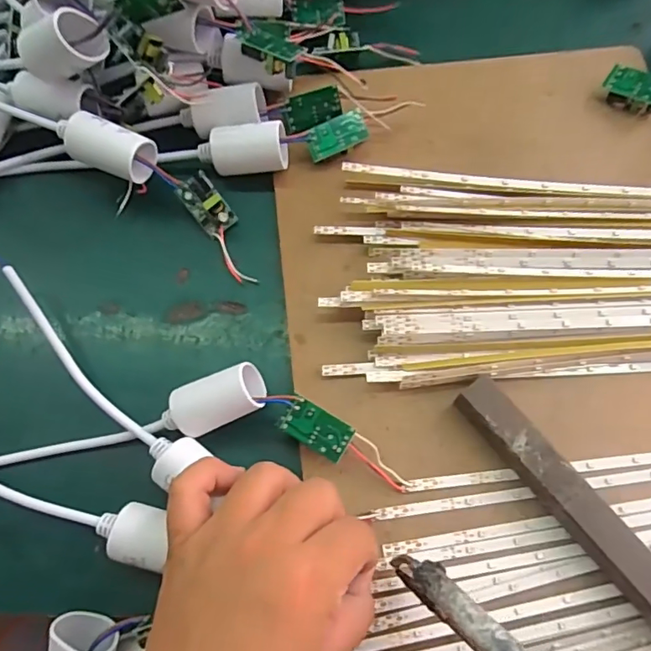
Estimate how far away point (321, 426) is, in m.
0.264
